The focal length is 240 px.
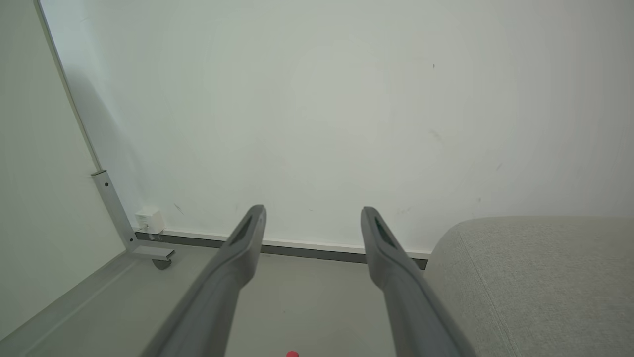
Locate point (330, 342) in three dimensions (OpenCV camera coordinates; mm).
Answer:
(37, 359, 594)

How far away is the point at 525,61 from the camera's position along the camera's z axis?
49.0cm

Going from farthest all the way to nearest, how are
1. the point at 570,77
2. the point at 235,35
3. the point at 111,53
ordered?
the point at 111,53 → the point at 235,35 → the point at 570,77

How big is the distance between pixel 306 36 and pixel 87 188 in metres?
0.804

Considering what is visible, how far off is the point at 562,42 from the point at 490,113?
18.2 centimetres

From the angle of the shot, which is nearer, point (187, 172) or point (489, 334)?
point (489, 334)

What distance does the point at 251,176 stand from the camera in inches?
31.31

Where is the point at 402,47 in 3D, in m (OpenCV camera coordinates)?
(0.198, -0.337, 0.539)

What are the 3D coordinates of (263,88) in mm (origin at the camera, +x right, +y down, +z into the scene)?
(-142, -297, 660)

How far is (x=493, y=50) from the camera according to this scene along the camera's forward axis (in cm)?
49.7

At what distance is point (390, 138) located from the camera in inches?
24.93

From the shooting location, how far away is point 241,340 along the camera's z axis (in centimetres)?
61.7

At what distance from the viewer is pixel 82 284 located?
0.736m

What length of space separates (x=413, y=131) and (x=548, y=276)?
1.393 ft

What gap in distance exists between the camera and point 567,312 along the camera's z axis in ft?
0.777

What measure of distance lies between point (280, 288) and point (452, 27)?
2.657 ft

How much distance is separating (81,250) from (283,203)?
2.110 ft

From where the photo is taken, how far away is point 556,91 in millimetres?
497

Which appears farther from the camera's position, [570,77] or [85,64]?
[85,64]

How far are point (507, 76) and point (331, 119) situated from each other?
0.406 metres

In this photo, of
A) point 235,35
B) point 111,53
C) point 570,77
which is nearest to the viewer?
point 570,77

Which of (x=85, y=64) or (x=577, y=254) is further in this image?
(x=85, y=64)

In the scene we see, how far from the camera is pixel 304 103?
651 millimetres
